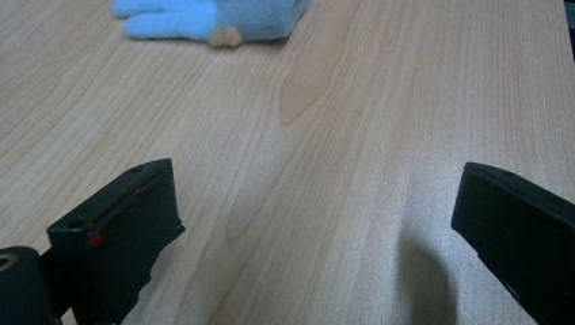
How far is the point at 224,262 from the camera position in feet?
0.350

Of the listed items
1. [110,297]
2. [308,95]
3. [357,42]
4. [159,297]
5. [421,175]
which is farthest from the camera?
[357,42]

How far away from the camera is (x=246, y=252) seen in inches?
4.25

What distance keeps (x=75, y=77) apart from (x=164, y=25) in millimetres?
58

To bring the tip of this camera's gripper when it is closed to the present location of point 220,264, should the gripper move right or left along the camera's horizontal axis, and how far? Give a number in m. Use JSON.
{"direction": "left", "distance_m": 0.034}

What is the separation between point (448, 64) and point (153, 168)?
15.5 centimetres

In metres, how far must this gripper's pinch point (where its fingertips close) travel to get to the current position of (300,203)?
0.011

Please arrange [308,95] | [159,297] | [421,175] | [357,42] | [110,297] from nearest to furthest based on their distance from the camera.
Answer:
[110,297] → [159,297] → [421,175] → [308,95] → [357,42]

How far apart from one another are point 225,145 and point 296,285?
6.7 centimetres

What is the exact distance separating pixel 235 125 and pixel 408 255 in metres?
0.092

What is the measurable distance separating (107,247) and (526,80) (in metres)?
0.191

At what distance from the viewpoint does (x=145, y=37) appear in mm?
179

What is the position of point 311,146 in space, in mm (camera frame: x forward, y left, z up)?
(132, -11, 7)

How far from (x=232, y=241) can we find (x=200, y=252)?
1.2 cm

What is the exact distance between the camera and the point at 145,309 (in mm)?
99

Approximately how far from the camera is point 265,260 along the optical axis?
0.348 feet

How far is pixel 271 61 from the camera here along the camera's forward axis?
0.164 m

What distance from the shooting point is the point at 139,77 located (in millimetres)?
162

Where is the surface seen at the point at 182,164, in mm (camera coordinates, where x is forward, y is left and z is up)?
(130, 46, -1)

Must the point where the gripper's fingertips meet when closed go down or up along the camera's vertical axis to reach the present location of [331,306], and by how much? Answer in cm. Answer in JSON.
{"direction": "down", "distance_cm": 4.0}

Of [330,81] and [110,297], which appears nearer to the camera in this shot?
[110,297]

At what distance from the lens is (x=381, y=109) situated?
14.2 centimetres

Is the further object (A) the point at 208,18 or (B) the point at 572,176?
(A) the point at 208,18

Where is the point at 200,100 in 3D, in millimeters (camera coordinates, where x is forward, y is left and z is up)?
(150, 45, 32)

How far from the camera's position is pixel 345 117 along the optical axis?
0.460 feet

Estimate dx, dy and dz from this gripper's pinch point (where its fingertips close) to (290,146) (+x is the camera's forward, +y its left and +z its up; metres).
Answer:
(0.019, 0.008, 0.015)

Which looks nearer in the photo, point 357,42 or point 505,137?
point 505,137
